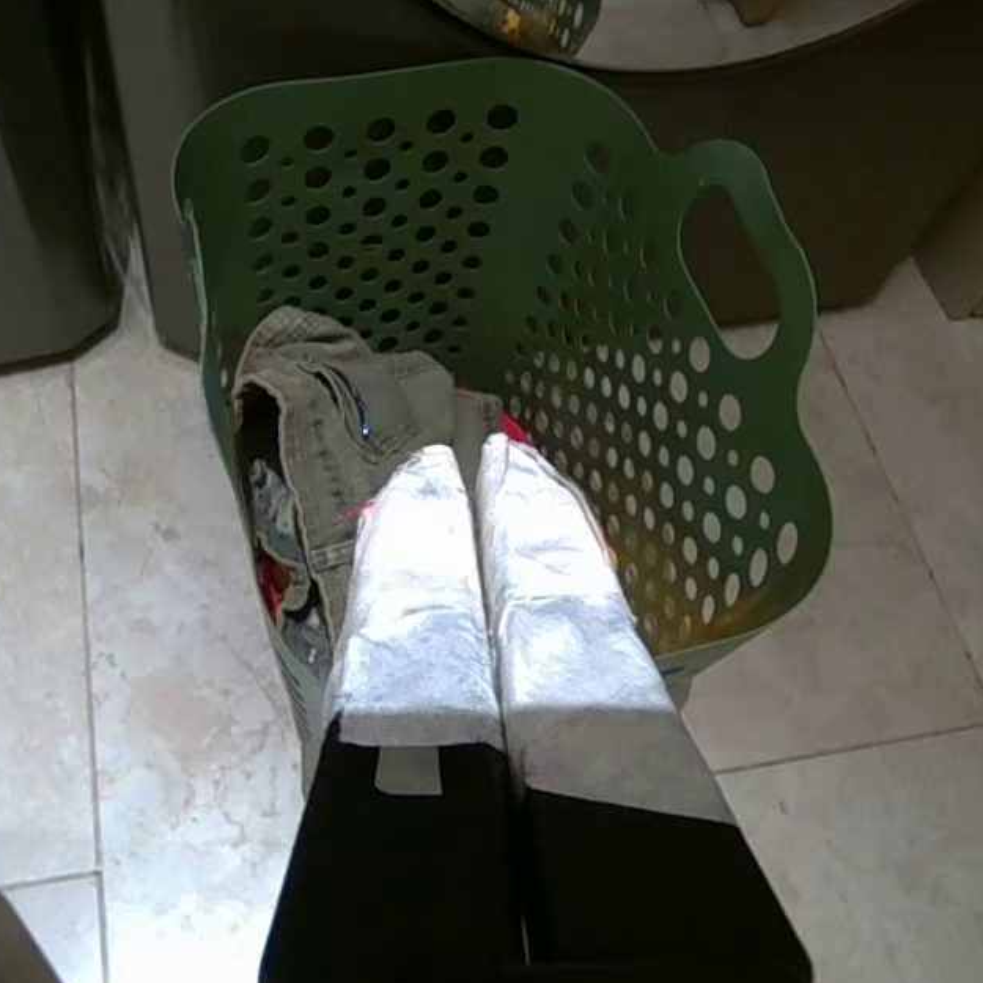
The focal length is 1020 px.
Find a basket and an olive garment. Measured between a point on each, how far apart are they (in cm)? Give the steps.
Basket: at (636, 342), depth ~ 63.5 cm
Olive garment: at (320, 403), depth ~ 57.9 cm
Gap in the image plane ~ 19.9 cm
Depth gap = 63.5 - 57.9 = 5.6 cm
Distance = sqrt(gap in the image plane**2 + depth gap**2) = sqrt(19.9**2 + 5.6**2) = 20.7 cm
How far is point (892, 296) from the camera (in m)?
0.996
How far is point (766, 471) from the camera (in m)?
0.547
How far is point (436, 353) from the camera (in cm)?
82.0
